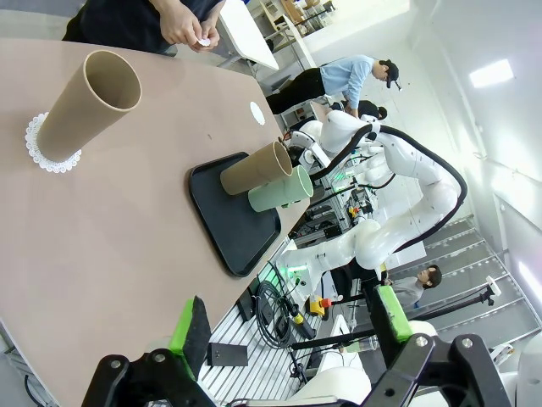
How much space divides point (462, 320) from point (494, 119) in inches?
98.03

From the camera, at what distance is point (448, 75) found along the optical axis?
368.7 cm

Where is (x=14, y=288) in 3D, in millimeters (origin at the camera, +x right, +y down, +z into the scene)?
(-292, 94, 254)

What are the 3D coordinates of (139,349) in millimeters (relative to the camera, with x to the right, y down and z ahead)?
(-187, 205, 379)

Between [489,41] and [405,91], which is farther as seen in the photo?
[405,91]

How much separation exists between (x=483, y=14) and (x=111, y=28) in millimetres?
3481

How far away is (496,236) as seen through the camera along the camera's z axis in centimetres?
374.4

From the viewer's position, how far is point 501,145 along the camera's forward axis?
9.820ft

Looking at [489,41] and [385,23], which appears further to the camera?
[385,23]

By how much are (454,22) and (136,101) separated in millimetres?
4143

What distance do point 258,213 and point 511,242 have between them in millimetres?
4281

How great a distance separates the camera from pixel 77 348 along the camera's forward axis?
0.983ft

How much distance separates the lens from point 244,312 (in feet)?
2.824

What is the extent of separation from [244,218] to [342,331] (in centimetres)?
88.1

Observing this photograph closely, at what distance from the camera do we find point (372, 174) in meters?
2.593

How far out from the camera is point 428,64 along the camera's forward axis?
414.8cm

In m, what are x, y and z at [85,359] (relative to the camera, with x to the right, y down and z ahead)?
(-0.232, 0.192, 0.300)

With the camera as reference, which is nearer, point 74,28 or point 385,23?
point 74,28

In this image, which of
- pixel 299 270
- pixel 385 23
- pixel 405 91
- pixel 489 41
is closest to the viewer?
pixel 299 270

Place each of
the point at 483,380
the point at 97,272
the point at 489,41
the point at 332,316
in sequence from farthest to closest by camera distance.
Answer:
the point at 489,41 > the point at 332,316 > the point at 97,272 > the point at 483,380

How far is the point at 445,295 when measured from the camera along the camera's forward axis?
365.5 centimetres

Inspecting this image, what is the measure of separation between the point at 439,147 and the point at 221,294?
4.902 m

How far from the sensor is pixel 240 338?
813mm
